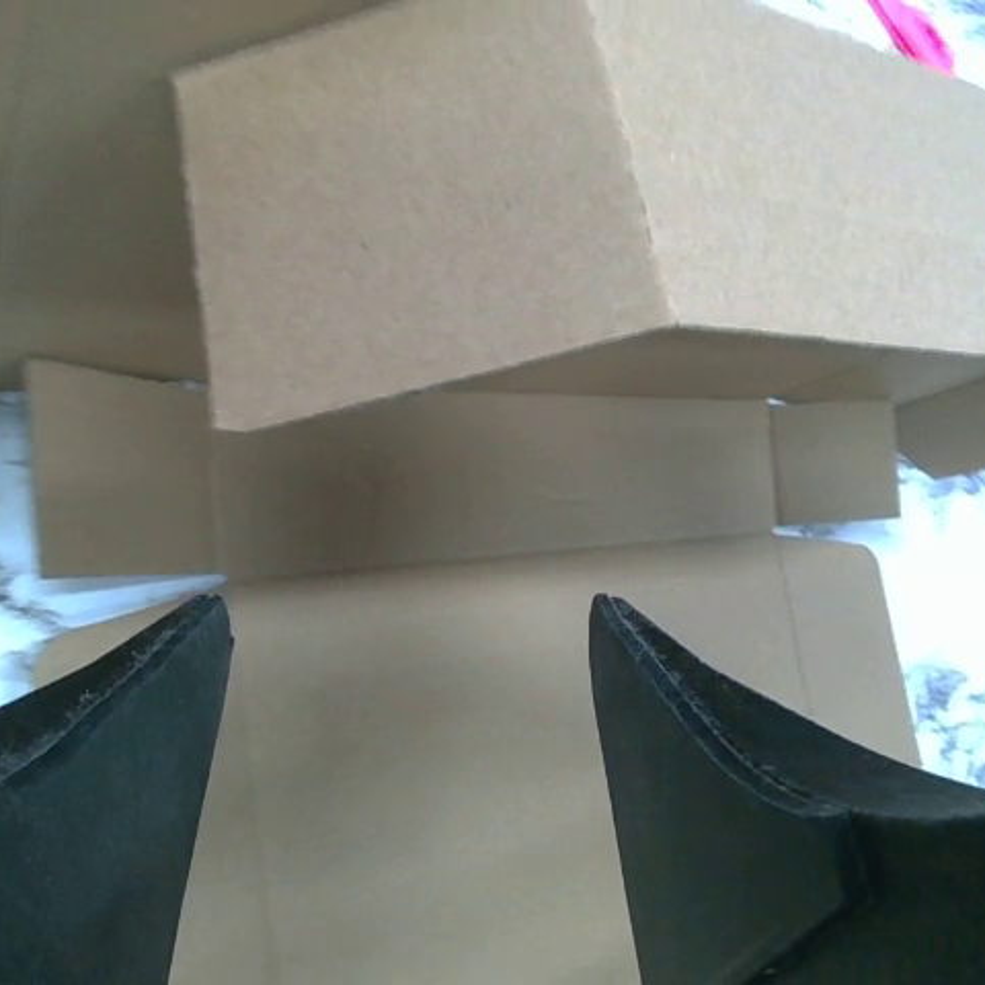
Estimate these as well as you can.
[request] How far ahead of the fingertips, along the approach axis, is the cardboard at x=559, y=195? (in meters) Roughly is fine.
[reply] 0.02 m
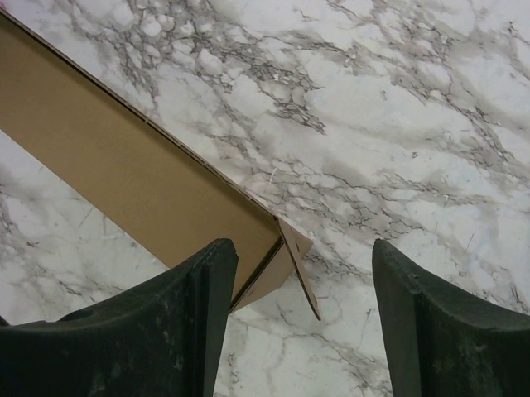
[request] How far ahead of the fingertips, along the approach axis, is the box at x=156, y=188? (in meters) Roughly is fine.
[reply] 0.06 m
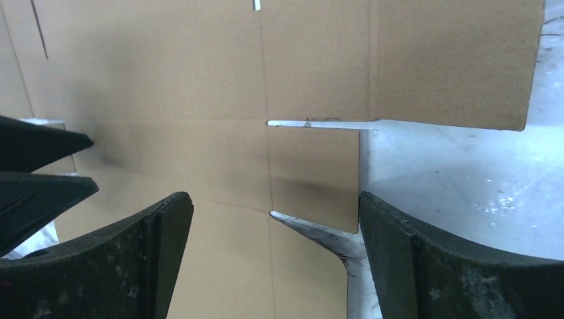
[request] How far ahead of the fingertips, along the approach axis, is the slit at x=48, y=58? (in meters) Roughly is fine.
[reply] 0.19 m
